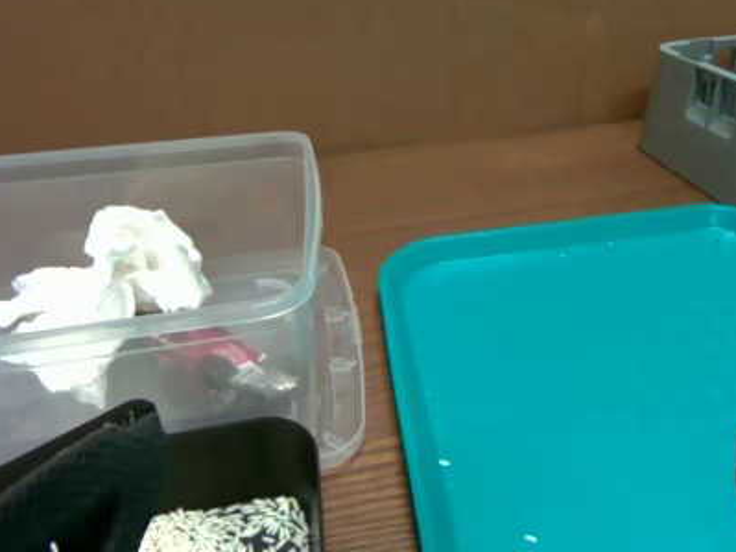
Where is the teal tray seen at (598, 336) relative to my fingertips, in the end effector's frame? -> Right: 3.4 in / down: 5.9 in / forward: 8.8 in
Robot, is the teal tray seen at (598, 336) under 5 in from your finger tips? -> No
